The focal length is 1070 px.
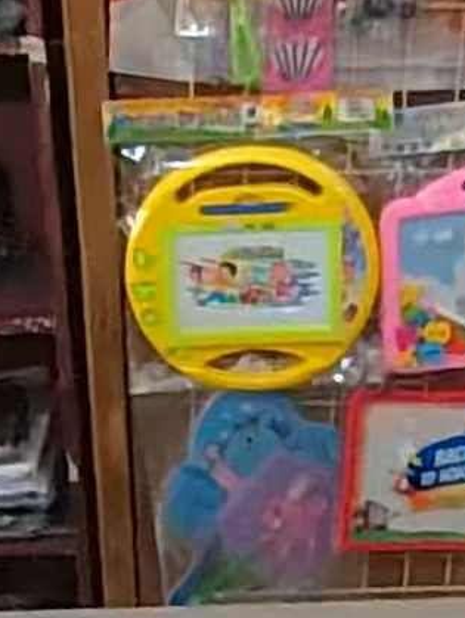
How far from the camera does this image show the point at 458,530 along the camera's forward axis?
1.379 metres

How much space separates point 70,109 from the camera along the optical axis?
3.920 ft

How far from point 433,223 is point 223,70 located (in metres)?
0.289

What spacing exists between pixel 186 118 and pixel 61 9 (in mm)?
169

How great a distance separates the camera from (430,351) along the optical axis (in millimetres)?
1271

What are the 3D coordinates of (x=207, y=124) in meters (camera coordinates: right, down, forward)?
(-0.028, -0.196, 1.186)

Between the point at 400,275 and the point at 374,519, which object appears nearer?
the point at 400,275

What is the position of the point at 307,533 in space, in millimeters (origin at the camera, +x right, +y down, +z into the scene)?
(99, 293, 1379)

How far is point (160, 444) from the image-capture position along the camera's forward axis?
1.344 metres

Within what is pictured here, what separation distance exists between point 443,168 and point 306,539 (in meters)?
0.505

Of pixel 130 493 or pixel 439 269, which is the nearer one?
pixel 439 269

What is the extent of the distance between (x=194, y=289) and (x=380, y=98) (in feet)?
0.955

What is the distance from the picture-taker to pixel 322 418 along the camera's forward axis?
1.320 metres

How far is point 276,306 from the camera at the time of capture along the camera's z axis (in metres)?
1.246

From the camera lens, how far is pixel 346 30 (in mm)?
1141

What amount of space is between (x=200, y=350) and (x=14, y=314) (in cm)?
26.9

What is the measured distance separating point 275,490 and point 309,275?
30.0 centimetres

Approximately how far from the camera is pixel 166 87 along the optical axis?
1.176 m

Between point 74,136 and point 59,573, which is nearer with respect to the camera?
point 74,136

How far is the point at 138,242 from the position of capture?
1.229 meters

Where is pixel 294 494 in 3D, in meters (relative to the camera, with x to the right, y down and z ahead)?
(0.080, 0.239, 1.360)
